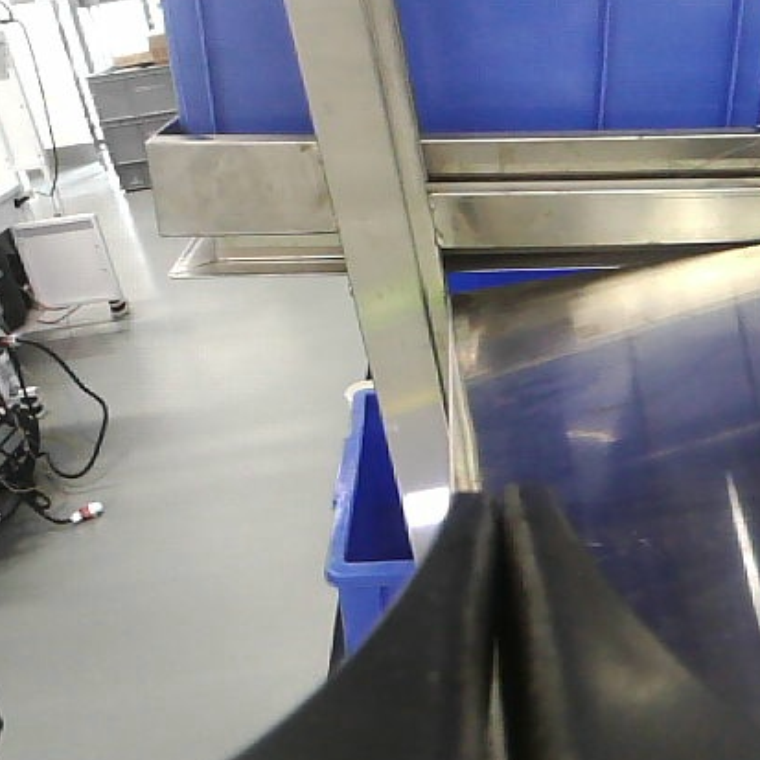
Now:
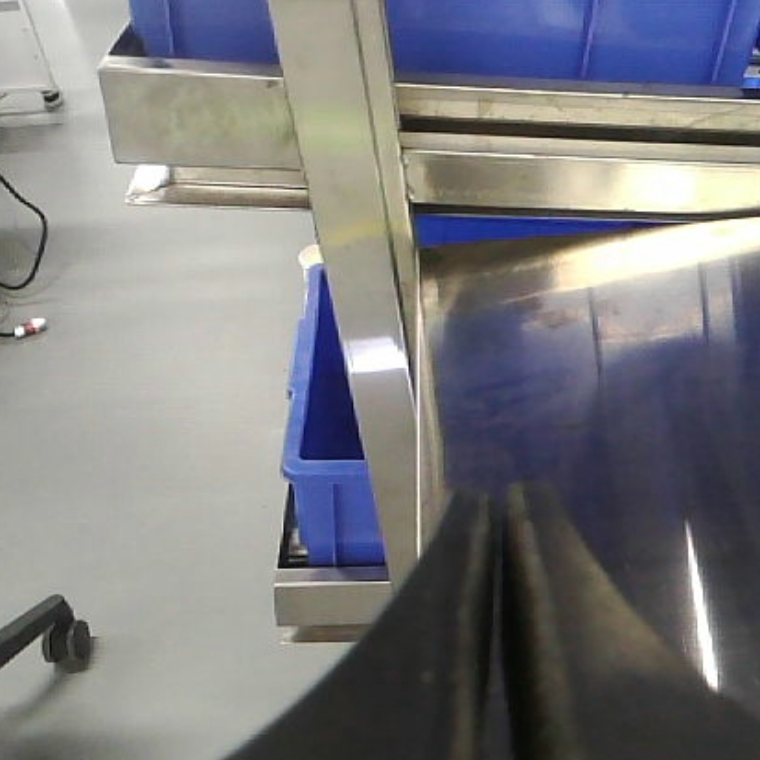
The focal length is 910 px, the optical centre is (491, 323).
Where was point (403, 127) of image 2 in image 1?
[430, 179]
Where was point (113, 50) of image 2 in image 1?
[160, 133]
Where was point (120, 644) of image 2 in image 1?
out of view
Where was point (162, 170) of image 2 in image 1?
[205, 243]
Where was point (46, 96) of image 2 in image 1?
[114, 306]
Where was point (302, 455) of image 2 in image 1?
[347, 558]
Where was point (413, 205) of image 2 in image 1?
[442, 251]
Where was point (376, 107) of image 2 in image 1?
[401, 151]
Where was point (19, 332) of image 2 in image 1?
[76, 517]
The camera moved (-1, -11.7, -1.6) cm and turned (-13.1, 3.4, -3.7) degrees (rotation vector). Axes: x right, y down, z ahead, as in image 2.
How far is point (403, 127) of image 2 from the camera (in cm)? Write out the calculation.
Same point in image 1: (430, 179)
Lens distortion: small
With the camera's turn undone = (430, 179) rotated by (13.1, -3.4, 3.7) degrees = (387, -54)
Parallax in y = -54 - 127 = -181 px
Pixels from centre = -54 - 323 = -377 px
Depth = (focal length · move down - pixels from centre · move ahead) / parallax = (910 · (-11.7) - (-377) · (-1.6)) / (-181) = (-10647 - 603.2) / (-181) = -11250.2 / (-181) = 62.2 cm
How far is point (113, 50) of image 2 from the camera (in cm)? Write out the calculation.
Same point in image 1: (160, 133)
Lens distortion: small
With the camera's turn undone = (160, 133) rotated by (13.1, -3.4, 3.7) degrees = (88, -133)
Parallax in y = -133 - 50 = -183 px
Pixels from centre = -133 - 323 = -456 px
Depth = (focal length · move down - pixels from centre · move ahead) / parallax = (910 · (-11.7) - (-456) · (-1.6)) / (-183) = (-10647 - 729.6) / (-183) = -11376.6 / (-183) = 62.2 cm
